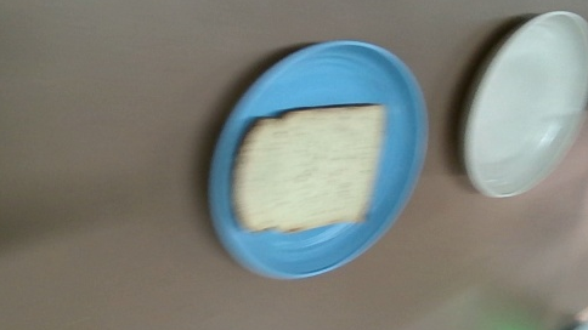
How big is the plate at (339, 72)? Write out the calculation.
True size ≈ 20.3 cm
Edges: (239, 263), (395, 56)
Size in pixels = √((395 - 239)² + (263 - 56)²) = 259 px
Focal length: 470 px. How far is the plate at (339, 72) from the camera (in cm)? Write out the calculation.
Distance from the camera = focal length × true size / size in pixels = 470 × 20.3 / 259 = 36.8 cm
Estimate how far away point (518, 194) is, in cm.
58.7
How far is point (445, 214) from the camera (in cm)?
52.0
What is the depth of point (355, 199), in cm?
41.6
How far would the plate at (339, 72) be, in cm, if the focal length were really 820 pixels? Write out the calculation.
Distance from the camera = focal length × true size / size in pixels = 820 × 20.3 / 259 = 64.3 cm
